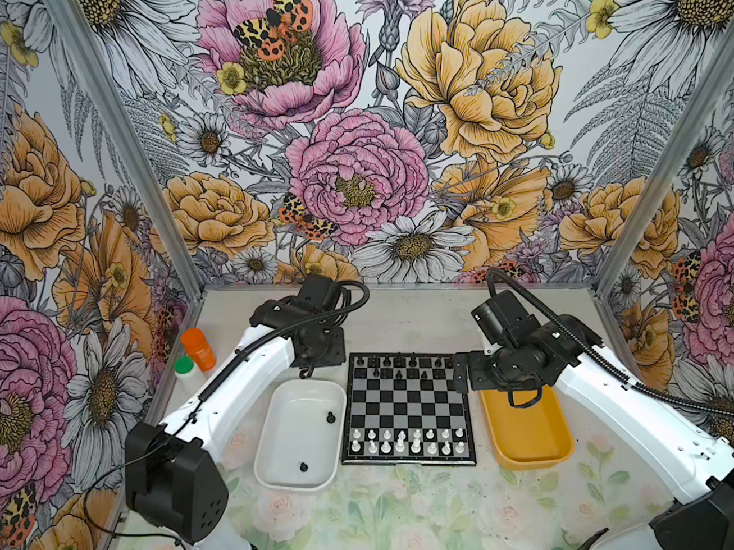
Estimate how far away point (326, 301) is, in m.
0.676
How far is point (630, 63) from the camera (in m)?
0.849
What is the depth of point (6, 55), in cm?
65.1
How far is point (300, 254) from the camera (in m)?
1.203
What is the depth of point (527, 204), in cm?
108.6
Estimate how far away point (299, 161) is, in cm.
99.4
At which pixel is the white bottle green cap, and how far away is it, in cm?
(188, 377), 95.0 cm
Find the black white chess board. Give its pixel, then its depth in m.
(399, 408), 0.981 m
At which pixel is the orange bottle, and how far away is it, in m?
(196, 343), 0.994 m
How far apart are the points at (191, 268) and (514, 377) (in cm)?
96.7
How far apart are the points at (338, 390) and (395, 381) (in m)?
0.148
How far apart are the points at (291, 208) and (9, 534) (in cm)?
82.9
